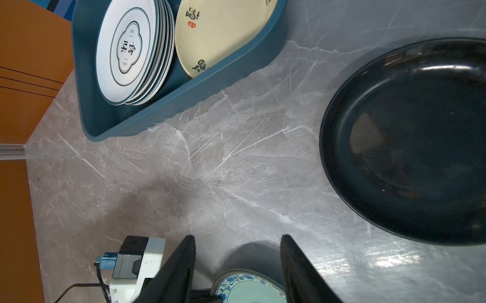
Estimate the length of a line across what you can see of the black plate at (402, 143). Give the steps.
True size: about 14.8 cm
Opposite edges: (402, 47), (402, 236)
Size in the image = 236 - 47 = 189 px
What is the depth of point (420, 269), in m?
0.150
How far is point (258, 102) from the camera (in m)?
0.220
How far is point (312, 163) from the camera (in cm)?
19.0
